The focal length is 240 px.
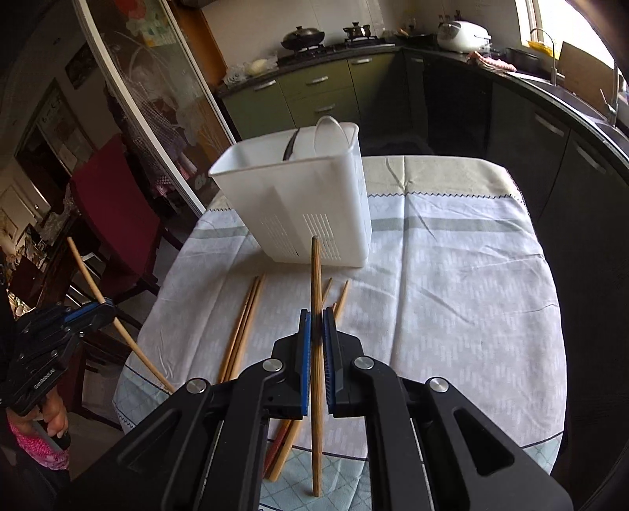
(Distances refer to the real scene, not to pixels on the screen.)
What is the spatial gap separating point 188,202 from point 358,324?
892 mm

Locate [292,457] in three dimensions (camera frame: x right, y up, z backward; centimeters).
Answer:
(-2.0, -19.4, -17.8)

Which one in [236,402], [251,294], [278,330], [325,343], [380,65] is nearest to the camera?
[236,402]

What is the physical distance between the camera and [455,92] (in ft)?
2.634

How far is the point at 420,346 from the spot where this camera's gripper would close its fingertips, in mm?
143

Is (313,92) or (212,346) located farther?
(313,92)

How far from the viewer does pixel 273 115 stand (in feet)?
4.696

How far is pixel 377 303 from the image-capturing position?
254 mm

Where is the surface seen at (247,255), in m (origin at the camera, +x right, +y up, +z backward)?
(-0.099, 0.006, -0.356)

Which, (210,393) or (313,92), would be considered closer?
(210,393)

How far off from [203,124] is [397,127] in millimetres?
1350

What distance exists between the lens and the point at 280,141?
0.225 m

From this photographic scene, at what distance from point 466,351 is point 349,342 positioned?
0.587 feet

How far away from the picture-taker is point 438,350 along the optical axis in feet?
0.669

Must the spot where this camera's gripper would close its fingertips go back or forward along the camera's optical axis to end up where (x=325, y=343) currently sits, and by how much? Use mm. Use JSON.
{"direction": "back", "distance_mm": 38}

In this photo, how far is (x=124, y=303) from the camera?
1.480m

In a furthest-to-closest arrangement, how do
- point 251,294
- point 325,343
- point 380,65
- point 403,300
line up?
point 380,65 > point 251,294 > point 403,300 > point 325,343

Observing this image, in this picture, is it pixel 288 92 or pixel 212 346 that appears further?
pixel 288 92

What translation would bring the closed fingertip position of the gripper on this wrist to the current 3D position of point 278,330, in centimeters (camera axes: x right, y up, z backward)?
(-4.1, -4.5, -14.0)

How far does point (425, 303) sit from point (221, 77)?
2.020 meters

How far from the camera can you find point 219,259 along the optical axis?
368mm

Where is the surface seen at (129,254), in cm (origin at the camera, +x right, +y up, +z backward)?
(-80.6, 2.4, -84.4)

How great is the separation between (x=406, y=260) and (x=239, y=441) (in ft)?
0.873

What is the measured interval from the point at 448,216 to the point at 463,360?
19.2cm

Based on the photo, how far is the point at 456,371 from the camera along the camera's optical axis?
186 millimetres

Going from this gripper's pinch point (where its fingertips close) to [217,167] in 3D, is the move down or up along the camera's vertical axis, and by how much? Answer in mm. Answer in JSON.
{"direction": "up", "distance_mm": 129}

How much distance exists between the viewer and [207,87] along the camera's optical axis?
1113 millimetres
